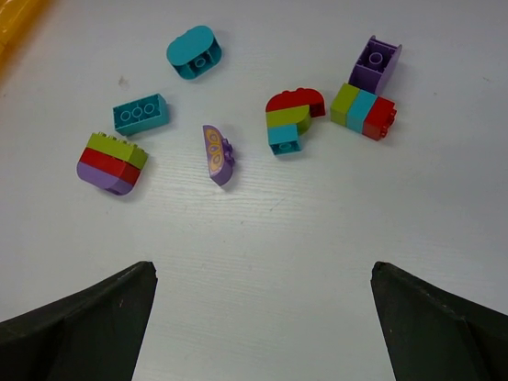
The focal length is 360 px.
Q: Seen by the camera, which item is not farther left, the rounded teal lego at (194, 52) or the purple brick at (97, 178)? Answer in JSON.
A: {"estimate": "the rounded teal lego"}
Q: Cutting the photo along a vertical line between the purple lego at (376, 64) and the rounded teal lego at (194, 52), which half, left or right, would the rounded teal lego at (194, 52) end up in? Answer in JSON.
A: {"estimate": "left"}
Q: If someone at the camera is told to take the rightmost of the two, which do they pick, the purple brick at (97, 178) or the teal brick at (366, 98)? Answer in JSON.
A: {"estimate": "the teal brick"}
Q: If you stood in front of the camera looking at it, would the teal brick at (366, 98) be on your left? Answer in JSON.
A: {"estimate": "yes"}
